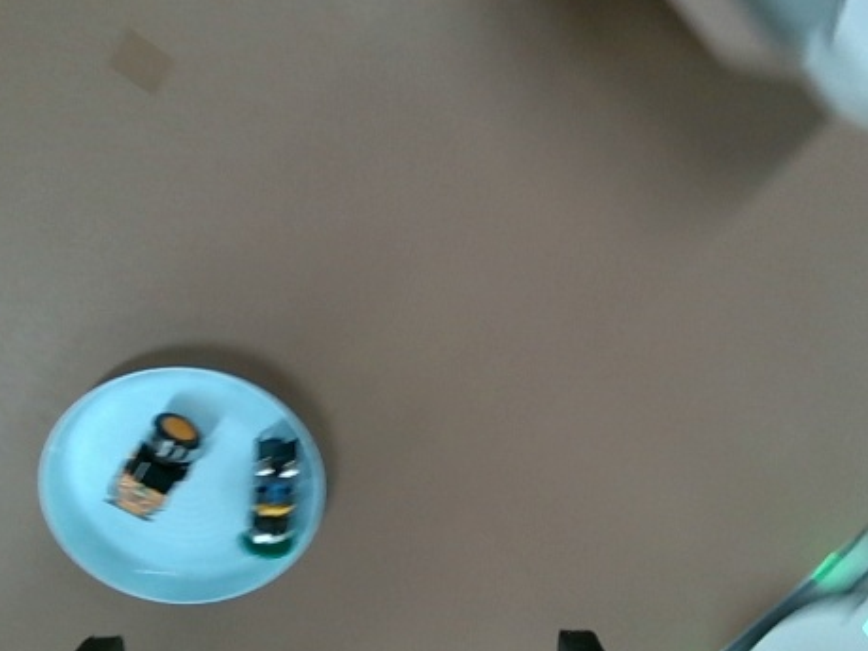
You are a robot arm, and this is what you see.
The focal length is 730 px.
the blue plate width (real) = 19.1 cm
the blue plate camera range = 53.7 cm
